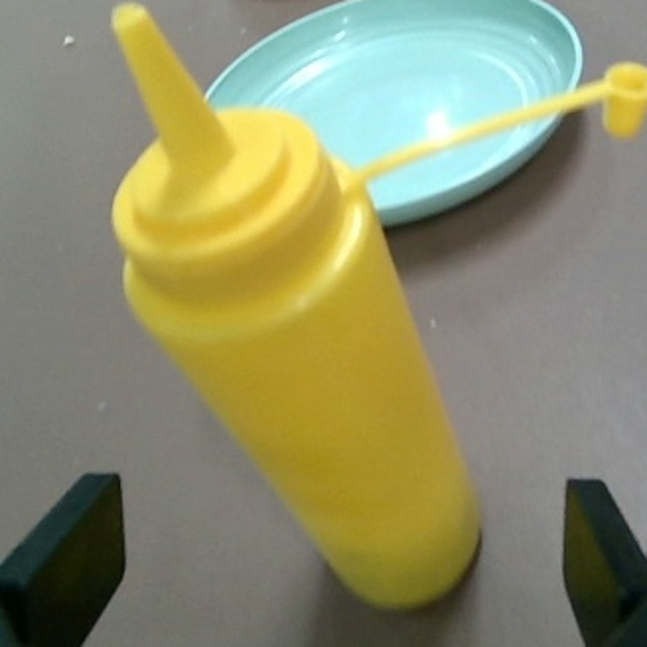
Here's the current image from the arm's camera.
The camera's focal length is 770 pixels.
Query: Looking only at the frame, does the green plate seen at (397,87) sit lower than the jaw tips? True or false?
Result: False.
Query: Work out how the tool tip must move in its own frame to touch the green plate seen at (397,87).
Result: 1 cm right; 10 cm up; 26 cm forward.
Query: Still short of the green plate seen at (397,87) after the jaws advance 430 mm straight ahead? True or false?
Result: False.
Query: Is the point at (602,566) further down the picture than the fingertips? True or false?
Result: True.
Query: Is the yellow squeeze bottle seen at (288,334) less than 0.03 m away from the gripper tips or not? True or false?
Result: False.
